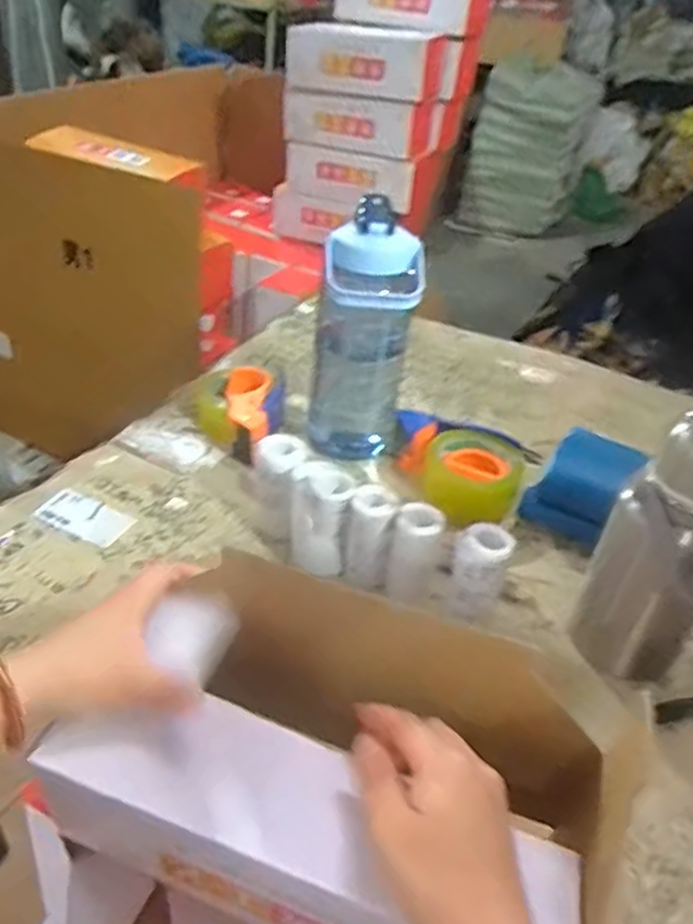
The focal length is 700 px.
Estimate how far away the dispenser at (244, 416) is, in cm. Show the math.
Edge pixels: (245, 366), (245, 465)
Real span ≈ 12.2 cm
Apparent span = 465 - 366 = 99 px
Distance from the camera = focal length · real span / apparent span = 700 · 12.2 / 99 = 86.3 cm
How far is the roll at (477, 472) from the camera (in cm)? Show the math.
Edge pixels: (417, 478), (524, 478)
Real span ≈ 12.1 cm
Apparent span = 524 - 417 = 107 px
Distance from the camera = focal length · real span / apparent span = 700 · 12.1 / 107 = 79.2 cm
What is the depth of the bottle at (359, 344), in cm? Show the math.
Edge pixels: (380, 193), (351, 461)
Real span ≈ 29.8 cm
Apparent span = √((380 - 351)² + (461 - 193)²) = 270 px
Distance from the camera = focal length · real span / apparent span = 700 · 29.8 / 270 = 77.3 cm
